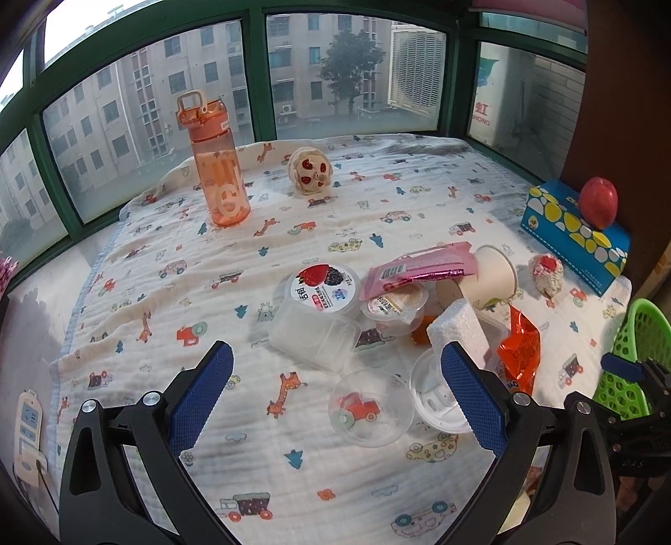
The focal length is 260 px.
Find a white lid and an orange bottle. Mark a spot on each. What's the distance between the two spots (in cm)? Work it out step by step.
White lid: pixel (325, 286), depth ≈ 29.8 cm
Orange bottle: pixel (213, 144), depth ≈ 32.0 cm
Gap in the image plane ≈ 26.7 cm
Depth gap = 32.0 - 29.8 = 2.2 cm
Distance = √(gap in the image plane² + depth gap²) = √(26.7² + 2.2²) = 26.8 cm
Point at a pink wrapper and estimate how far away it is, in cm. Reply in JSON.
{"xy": [451, 260], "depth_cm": 24.9}
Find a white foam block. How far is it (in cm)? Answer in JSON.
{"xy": [457, 324], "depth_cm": 19.2}
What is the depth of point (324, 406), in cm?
21.7
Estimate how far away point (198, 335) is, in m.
0.271
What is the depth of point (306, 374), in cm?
24.1
